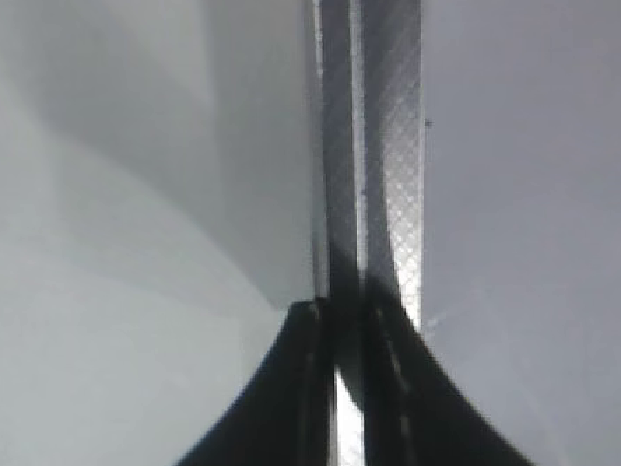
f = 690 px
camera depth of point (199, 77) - 122 mm
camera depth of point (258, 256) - 141 mm
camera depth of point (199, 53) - 120 mm
